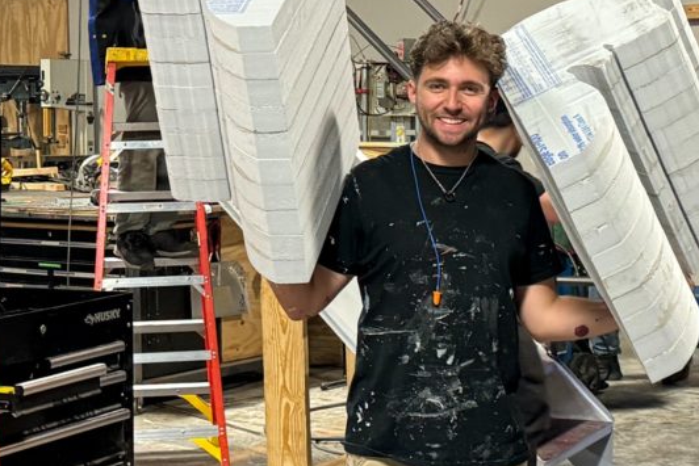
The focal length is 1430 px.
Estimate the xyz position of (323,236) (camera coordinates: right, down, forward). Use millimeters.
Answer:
(-47, 7, 2652)

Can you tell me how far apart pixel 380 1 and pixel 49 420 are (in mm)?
7458

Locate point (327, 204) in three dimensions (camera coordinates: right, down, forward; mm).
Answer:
(-40, -54, 2652)

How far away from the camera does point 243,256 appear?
281 inches

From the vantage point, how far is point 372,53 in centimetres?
1059

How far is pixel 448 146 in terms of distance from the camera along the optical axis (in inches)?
103

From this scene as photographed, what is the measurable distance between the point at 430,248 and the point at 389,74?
19.7ft

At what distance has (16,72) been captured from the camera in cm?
922

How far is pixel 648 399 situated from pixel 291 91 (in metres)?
4.75

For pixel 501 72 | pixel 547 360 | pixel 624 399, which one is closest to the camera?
pixel 501 72

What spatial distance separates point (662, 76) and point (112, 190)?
3.00 meters

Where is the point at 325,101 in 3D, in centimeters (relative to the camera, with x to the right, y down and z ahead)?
(-5, -25, 272)

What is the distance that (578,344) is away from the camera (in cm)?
699

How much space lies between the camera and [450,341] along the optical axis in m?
2.60

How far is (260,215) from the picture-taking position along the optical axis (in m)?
2.53

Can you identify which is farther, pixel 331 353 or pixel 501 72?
pixel 331 353

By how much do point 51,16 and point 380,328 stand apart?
33.7 ft

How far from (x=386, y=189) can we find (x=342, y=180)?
0.38ft

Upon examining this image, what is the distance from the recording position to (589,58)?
8.42ft

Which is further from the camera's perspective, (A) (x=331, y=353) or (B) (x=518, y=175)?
(A) (x=331, y=353)

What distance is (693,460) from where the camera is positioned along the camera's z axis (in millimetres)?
5668

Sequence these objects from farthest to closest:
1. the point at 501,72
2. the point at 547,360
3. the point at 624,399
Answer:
the point at 624,399 > the point at 547,360 > the point at 501,72

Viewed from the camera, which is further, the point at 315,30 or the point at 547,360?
the point at 547,360
